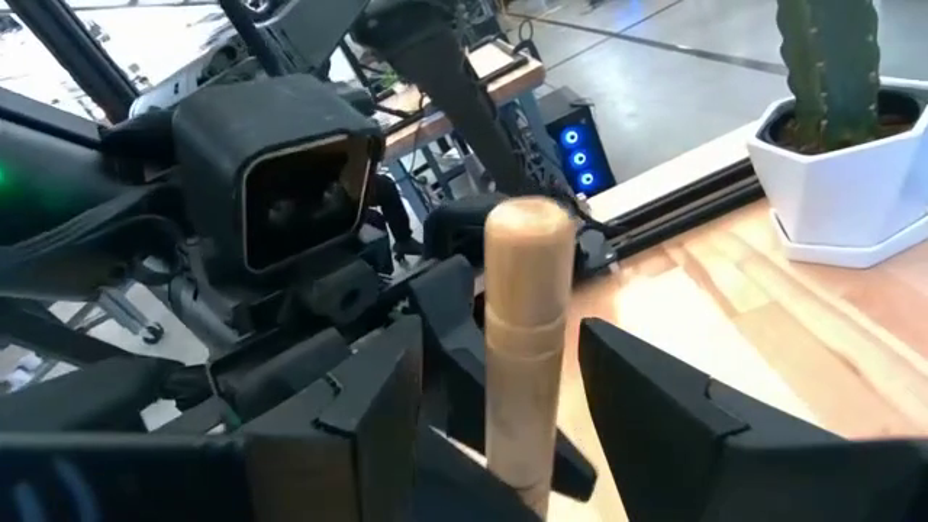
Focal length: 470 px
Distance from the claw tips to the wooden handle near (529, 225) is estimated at 0.036 m.
